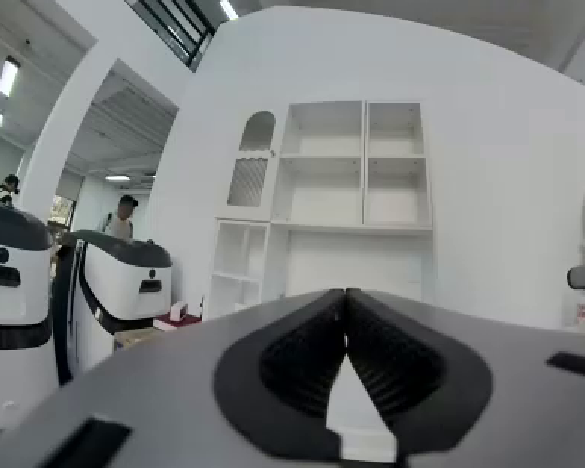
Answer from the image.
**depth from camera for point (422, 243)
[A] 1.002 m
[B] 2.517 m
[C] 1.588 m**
[A]

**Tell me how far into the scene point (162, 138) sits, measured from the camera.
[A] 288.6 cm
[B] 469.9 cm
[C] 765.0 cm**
[A]

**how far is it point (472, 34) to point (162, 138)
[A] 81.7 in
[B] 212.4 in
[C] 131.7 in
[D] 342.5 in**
[B]

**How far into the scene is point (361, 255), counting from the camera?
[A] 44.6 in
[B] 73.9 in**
[A]

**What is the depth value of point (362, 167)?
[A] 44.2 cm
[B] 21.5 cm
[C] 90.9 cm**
[C]

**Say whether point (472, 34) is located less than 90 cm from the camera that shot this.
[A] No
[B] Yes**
[A]

